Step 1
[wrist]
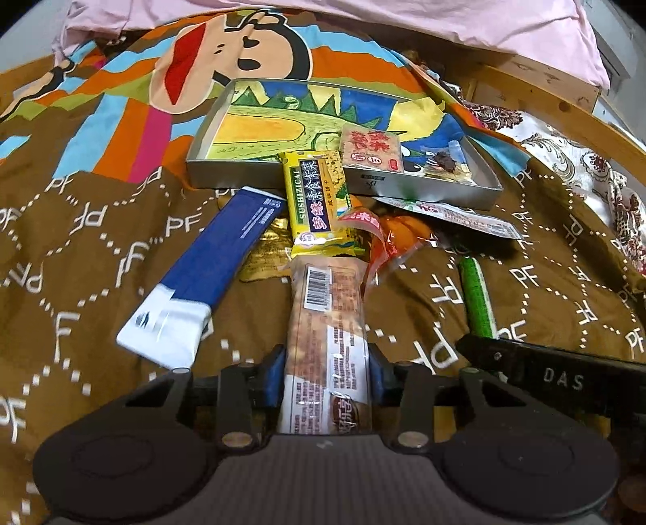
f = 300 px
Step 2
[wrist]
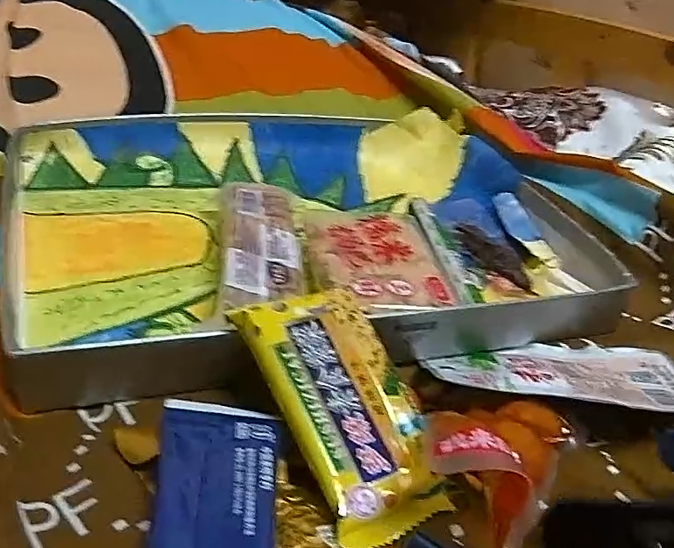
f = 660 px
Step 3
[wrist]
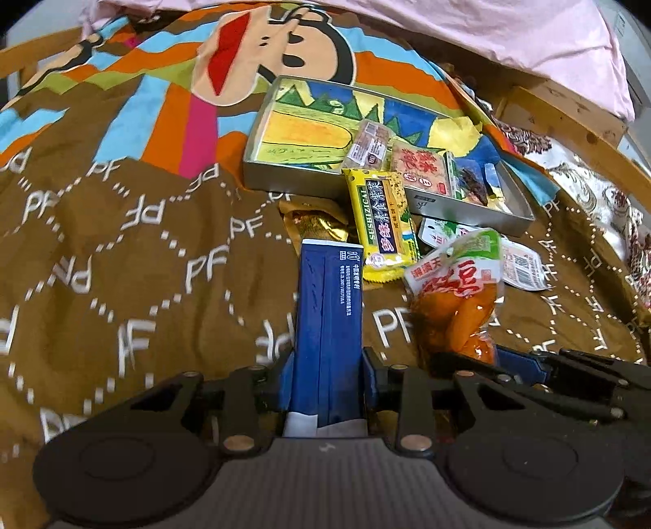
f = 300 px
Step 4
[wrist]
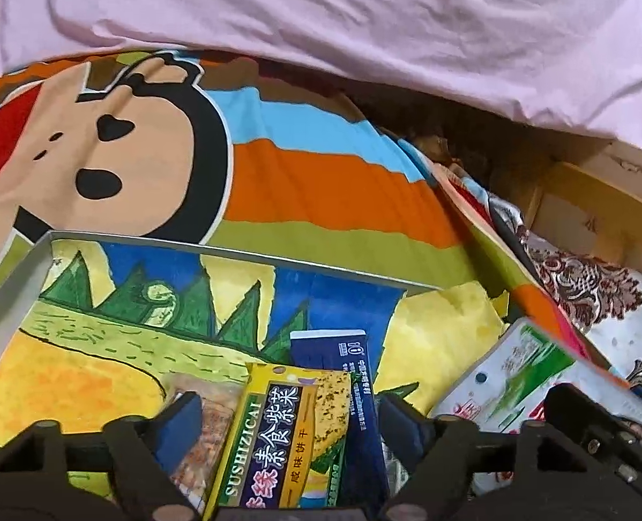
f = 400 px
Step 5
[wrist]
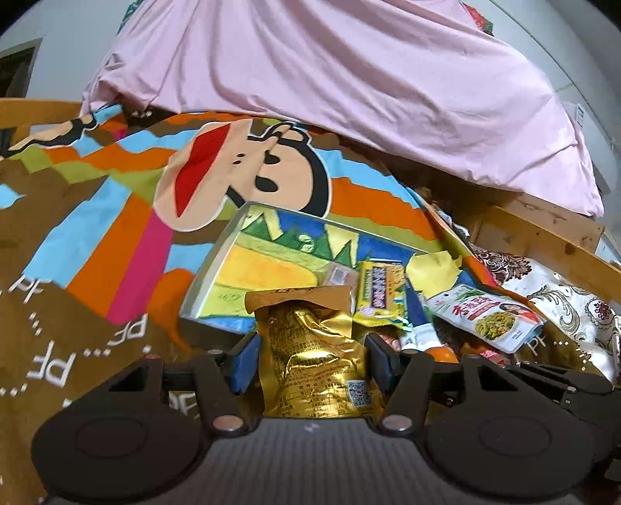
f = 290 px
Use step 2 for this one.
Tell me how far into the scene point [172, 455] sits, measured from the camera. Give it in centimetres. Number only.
21

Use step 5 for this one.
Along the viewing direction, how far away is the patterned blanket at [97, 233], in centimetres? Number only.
23

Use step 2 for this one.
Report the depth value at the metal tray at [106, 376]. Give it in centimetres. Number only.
25

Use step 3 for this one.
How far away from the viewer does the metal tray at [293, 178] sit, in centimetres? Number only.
27

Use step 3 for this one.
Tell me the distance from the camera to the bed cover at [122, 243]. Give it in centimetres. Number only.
17

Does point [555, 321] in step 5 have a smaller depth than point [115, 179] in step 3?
No

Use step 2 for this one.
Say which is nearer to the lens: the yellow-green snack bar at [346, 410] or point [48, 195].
yellow-green snack bar at [346, 410]

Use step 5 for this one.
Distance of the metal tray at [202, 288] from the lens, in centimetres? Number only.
26

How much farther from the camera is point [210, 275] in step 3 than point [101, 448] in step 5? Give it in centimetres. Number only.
13

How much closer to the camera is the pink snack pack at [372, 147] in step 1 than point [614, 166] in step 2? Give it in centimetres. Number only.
15

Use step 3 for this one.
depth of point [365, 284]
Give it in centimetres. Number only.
23

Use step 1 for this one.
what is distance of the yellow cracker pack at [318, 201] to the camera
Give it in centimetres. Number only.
23

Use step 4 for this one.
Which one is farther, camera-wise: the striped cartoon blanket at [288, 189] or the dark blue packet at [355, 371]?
striped cartoon blanket

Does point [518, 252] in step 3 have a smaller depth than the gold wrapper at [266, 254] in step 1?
No

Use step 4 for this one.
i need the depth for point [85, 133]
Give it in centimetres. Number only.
30

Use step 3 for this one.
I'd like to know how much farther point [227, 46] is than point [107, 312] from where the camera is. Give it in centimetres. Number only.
22

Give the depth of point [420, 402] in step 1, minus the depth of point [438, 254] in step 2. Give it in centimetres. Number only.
-32

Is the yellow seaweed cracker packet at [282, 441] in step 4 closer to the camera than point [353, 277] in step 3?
Yes

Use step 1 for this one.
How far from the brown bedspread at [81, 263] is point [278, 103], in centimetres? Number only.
37

